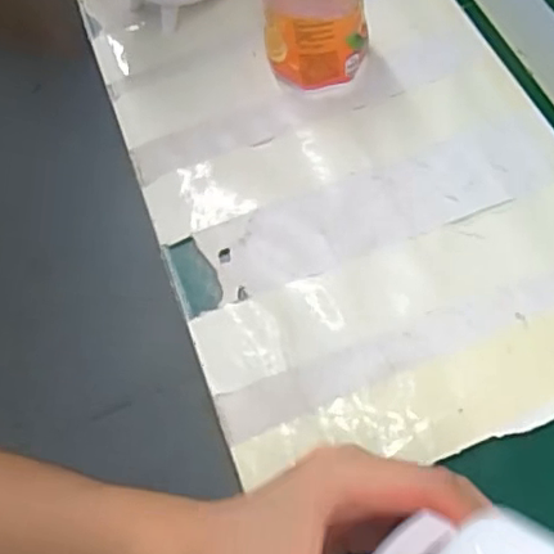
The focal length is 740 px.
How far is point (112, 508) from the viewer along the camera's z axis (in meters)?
0.34

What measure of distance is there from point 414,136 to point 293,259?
0.10m

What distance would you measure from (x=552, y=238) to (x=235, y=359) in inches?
7.03

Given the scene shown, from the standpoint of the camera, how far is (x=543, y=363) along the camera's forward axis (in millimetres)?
359

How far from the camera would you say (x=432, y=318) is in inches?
15.06

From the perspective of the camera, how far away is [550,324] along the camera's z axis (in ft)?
1.21

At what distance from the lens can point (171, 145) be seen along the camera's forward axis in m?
0.45

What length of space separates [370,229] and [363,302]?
44 millimetres

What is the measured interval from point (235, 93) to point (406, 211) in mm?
137

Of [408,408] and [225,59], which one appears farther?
[225,59]

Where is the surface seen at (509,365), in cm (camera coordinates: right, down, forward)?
(11.4, 4.2, 36.1)

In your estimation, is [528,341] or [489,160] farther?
[489,160]

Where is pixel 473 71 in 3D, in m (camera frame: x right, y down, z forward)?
(0.124, -0.129, 0.447)

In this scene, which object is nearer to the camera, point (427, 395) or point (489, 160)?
point (427, 395)

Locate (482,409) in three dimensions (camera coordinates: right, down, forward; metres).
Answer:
(0.099, 0.062, 0.355)

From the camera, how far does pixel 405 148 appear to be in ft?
1.40

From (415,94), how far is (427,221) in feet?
0.30

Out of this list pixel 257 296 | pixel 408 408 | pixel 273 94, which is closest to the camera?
pixel 408 408

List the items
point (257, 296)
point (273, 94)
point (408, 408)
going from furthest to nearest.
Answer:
point (273, 94) → point (257, 296) → point (408, 408)

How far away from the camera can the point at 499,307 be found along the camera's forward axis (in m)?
0.38

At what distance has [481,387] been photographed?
358mm

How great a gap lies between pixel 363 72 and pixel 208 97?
9.9cm

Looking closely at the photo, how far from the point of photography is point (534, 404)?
0.35m
